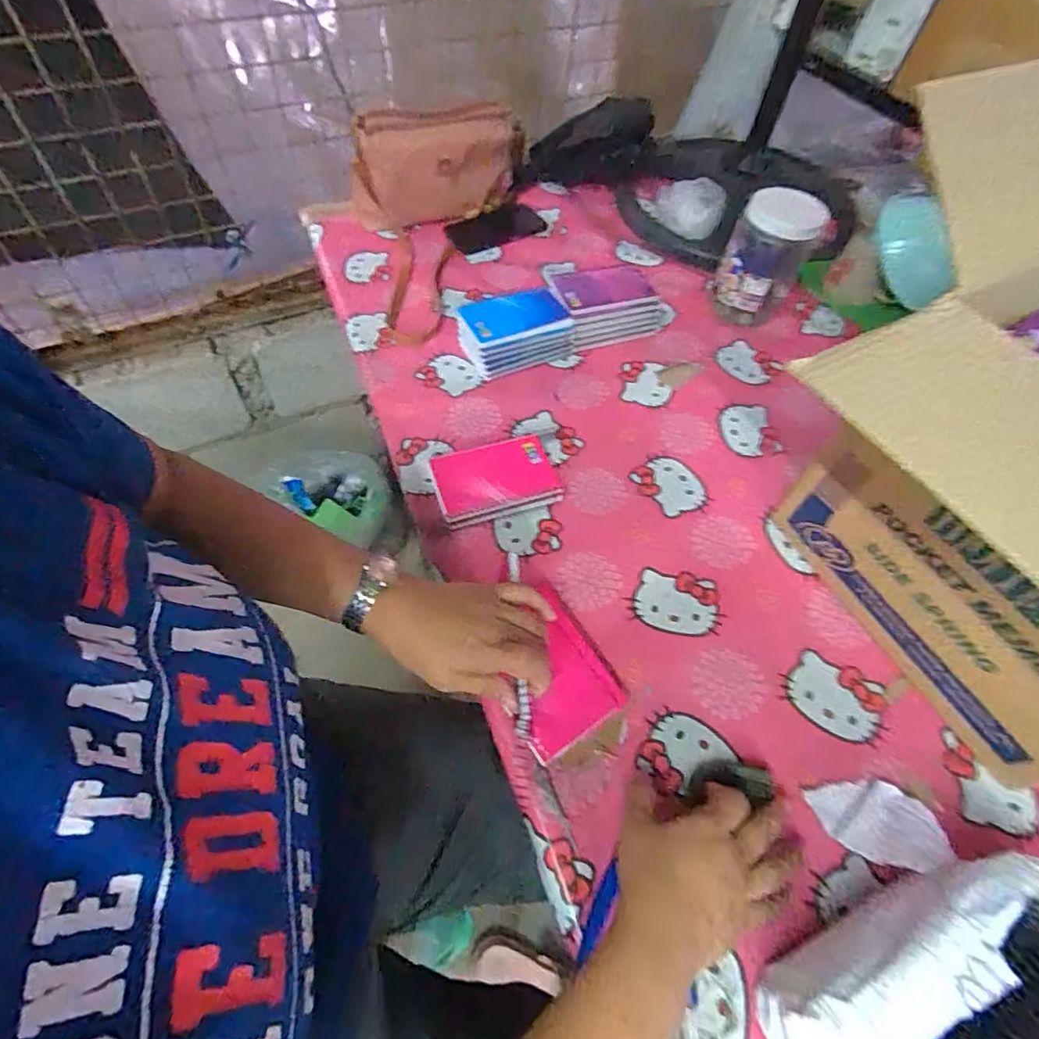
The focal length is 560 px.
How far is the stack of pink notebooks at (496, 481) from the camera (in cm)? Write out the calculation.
Opposite edges: (435, 495), (554, 466)
Real size ≈ 13.8 cm
Apparent size = √((554 − 435)² + (495 − 466)²) = 122 px
Distance from the camera = focal length × real size ÷ apparent size = 560 × 13.8 ÷ 122 = 63.3 cm
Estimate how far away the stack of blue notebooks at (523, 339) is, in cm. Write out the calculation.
Opposite edges: (461, 346), (572, 317)
Real size ≈ 15.4 cm
Apparent size = √((572 − 461)² + (346 − 317)²) = 115 px
Distance from the camera = focal length × real size ÷ apparent size = 560 × 15.4 ÷ 115 = 75.0 cm
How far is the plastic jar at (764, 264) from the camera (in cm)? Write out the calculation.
Opposite edges: (807, 192), (723, 317)
Real size ≈ 21.0 cm
Apparent size = √((807 − 723)² + (317 − 192)²) = 151 px
Distance from the camera = focal length × real size ÷ apparent size = 560 × 21.0 ÷ 151 = 77.9 cm
